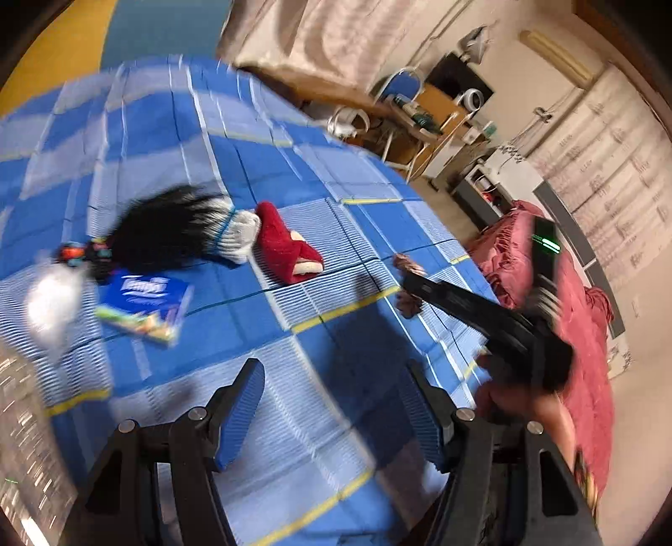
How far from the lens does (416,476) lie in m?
0.206

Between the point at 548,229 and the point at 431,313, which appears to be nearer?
the point at 548,229

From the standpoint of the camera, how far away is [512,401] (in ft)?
0.444

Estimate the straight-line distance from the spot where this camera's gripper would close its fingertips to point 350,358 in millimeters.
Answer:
125

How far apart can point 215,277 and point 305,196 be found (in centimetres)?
17.8

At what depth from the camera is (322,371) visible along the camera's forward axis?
230 mm

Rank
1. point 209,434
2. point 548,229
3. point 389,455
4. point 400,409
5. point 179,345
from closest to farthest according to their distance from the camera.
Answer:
point 209,434
point 548,229
point 179,345
point 389,455
point 400,409

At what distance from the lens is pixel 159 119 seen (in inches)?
10.66

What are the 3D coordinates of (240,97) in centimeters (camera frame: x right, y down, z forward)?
(-19.8, -43.3, 42.5)

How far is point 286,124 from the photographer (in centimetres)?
46.2

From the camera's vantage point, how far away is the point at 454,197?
2.244 m

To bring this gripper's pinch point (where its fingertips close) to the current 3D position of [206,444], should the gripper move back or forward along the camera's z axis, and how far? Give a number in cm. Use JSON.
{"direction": "back", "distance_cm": 6.8}

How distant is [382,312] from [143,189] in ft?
1.085

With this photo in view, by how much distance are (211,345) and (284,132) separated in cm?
41.5

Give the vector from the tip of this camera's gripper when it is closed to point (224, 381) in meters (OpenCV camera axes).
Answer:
(-0.085, 0.037, 0.057)

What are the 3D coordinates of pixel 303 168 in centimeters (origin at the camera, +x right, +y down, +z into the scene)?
(-4.4, -20.3, 38.4)

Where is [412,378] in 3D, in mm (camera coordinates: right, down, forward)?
(34, 35, 99)

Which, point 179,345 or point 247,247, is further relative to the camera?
point 247,247

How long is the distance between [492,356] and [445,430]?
0.124m

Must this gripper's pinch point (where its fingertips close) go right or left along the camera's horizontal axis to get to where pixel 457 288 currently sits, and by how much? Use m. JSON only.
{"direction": "right", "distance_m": 0.087}

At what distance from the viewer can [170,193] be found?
163 mm

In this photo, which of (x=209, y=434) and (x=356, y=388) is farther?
(x=356, y=388)

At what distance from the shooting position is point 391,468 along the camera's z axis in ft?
0.658

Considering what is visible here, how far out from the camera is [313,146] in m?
0.447

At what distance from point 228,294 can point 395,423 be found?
0.205 metres

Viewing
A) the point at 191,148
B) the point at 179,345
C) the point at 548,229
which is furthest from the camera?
the point at 191,148

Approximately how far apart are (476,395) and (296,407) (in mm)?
146
